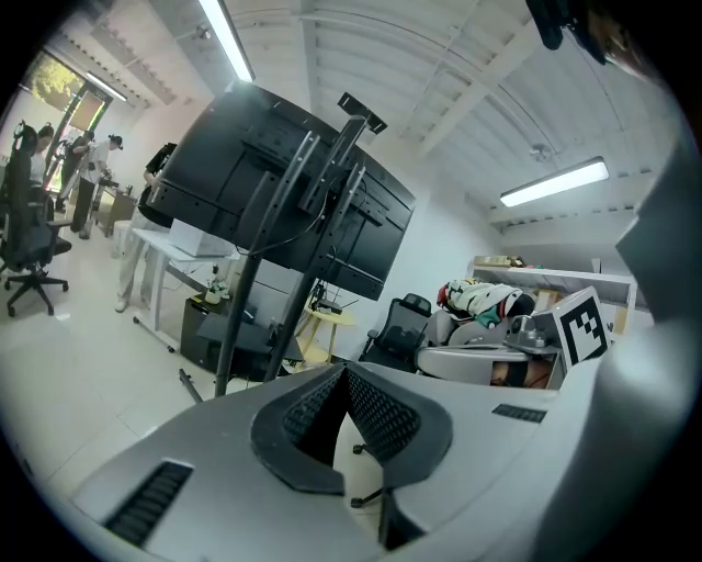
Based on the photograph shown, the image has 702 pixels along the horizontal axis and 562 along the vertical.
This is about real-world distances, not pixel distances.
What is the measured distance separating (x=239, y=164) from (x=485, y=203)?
3277mm

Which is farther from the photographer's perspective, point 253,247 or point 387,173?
point 387,173

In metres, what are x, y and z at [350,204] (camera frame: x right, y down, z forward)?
(0.012, -0.306, 0.661)

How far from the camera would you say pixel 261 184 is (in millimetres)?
534

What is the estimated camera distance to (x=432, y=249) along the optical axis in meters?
1.98

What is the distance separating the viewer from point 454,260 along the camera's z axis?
2126 millimetres

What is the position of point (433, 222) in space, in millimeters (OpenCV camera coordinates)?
(1116, -717, 1949)

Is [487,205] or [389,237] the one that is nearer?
[389,237]

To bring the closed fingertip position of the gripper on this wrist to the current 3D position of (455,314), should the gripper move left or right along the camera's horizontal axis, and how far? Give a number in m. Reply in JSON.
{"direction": "right", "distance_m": 0.395}

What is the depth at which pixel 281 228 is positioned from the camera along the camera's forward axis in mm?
603

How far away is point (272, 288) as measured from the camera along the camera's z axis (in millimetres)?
1356

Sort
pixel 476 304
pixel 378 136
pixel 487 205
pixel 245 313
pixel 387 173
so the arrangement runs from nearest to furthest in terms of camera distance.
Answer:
pixel 476 304, pixel 387 173, pixel 245 313, pixel 378 136, pixel 487 205

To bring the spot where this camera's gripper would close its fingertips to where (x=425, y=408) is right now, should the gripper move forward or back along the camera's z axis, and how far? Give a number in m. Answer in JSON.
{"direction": "back", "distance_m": 0.059}

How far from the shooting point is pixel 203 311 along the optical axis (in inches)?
34.99

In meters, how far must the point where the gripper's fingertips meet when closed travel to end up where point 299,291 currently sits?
0.53

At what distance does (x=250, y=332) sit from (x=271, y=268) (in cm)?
71.3

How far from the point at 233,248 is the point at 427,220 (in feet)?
7.08

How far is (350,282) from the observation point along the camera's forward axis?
2.637 feet

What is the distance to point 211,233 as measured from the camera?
49.7 centimetres

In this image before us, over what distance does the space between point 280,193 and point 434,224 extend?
80.44 inches

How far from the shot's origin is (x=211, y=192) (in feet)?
1.56

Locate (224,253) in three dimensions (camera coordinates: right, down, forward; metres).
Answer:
(-1.006, -0.200, 1.165)

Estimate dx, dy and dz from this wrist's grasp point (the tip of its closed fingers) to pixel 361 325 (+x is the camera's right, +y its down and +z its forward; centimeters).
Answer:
(14.7, 49.0, 171.7)

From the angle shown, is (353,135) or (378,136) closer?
(353,135)

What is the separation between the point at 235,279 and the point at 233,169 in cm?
101.6

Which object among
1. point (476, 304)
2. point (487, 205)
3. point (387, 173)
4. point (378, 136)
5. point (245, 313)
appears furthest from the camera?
point (487, 205)

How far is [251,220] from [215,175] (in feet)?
0.79
